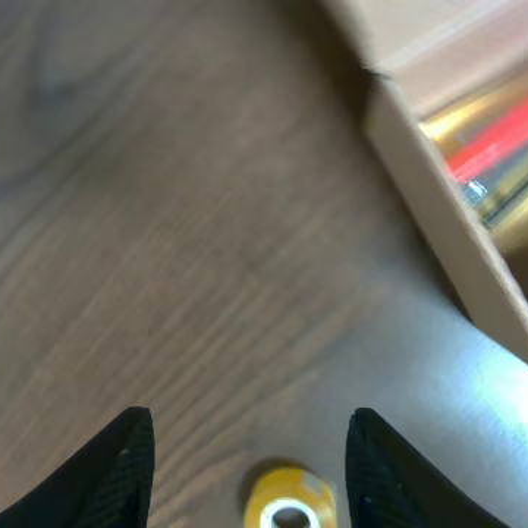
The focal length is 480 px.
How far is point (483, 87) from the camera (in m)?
0.26
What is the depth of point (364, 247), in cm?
28.2
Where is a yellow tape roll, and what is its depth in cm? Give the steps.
Pixel: (289, 490)
Endpoints: (250, 497), (333, 497)
Span in the image = 333 - 250 = 83 px
Real span ≈ 5.0 cm
Depth = focal length * real span / span in the image = 480 * 5.0 / 83 = 28.9 cm
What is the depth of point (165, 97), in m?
0.30
